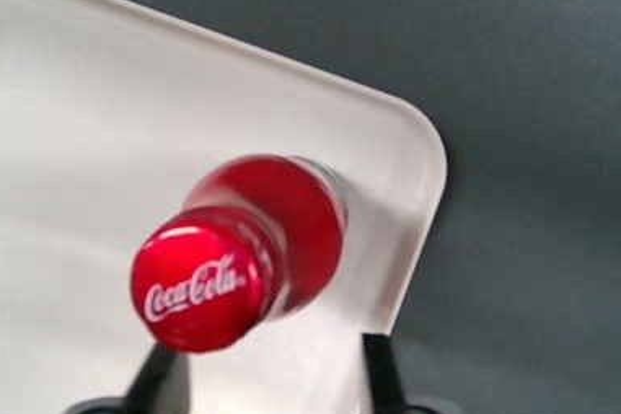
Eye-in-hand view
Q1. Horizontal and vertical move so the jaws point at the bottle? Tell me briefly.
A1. 0.0 centimetres to the left and 3.9 centimetres up to line up with the bottle.

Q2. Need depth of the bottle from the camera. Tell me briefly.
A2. The depth is 12.1 centimetres.

